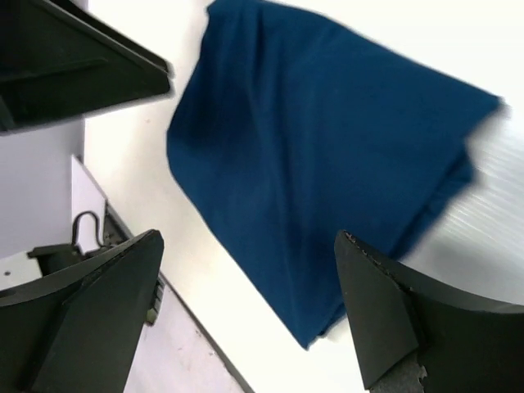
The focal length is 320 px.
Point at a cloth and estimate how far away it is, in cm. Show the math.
Pixel: (308, 133)
Opposite edges: (253, 282), (365, 39)
Apparent span = √((365 - 253)² + (282 - 39)²) = 268 px
Actual span ≈ 22.6 cm
Distance = focal length · actual span / apparent span = 320 · 22.6 / 268 = 27.0 cm
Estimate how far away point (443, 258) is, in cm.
20.8
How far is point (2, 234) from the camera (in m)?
0.71
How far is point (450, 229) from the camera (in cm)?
20.2
